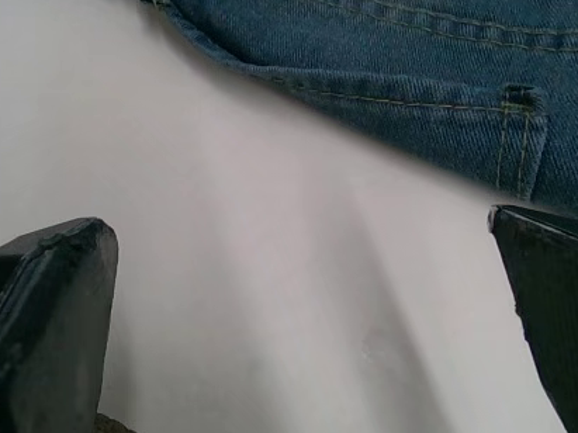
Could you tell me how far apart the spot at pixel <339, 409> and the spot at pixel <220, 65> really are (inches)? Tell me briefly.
Just about 5.0 inches.
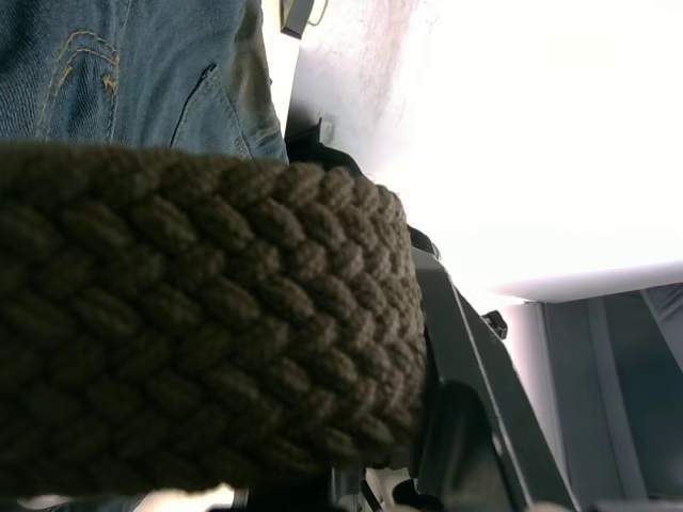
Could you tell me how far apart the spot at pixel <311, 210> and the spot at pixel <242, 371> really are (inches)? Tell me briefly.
Just about 1.0 inches.
